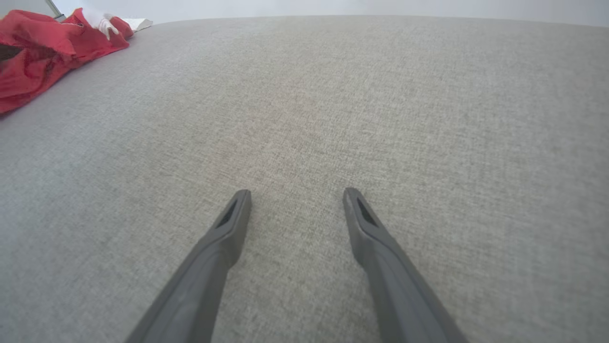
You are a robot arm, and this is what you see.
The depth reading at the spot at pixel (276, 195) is 0.108 meters.
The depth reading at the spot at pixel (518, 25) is 0.174 meters.
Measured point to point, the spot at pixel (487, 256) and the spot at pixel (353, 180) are 0.056 meters apart.
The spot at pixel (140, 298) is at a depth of 0.093 meters.
